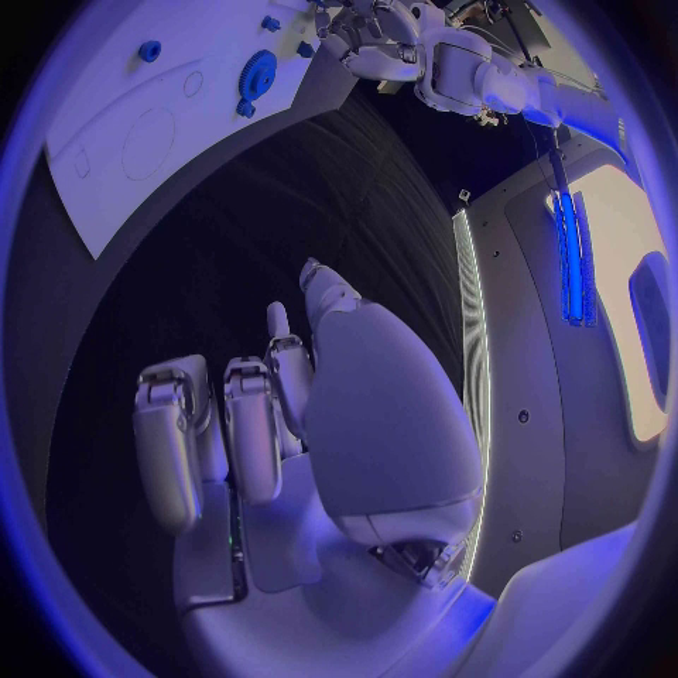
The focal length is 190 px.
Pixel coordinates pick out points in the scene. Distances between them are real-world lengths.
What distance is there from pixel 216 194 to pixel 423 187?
2.299m

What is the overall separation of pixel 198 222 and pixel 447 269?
75.21 inches

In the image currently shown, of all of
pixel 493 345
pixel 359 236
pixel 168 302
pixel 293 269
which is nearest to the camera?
pixel 168 302

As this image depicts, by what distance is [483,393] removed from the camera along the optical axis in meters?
1.164

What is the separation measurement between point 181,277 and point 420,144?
3248 mm

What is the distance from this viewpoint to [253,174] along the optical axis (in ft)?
2.135

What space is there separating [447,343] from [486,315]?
701 millimetres

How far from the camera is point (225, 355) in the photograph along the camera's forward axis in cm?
48.7

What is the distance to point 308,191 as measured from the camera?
2.623 ft

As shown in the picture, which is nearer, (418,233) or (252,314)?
(252,314)

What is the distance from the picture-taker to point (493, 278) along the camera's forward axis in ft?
5.002

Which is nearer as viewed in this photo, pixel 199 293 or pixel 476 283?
pixel 199 293

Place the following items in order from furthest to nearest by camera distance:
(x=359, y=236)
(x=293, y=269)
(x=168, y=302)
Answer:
(x=359, y=236) > (x=293, y=269) > (x=168, y=302)

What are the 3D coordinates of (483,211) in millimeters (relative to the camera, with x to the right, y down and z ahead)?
(2139, -1459, 1988)

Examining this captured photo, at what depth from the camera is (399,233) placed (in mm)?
1187

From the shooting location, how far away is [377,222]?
106.7cm

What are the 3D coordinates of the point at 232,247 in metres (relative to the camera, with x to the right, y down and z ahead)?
(-0.338, -0.242, 0.556)

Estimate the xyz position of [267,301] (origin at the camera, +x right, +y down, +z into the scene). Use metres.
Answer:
(-0.214, -0.097, 0.593)

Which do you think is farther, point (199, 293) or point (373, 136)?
point (373, 136)

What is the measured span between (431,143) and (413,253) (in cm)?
219.5

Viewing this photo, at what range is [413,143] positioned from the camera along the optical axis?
84.08 inches

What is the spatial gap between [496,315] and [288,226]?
1.805m

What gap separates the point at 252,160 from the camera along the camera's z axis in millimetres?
660
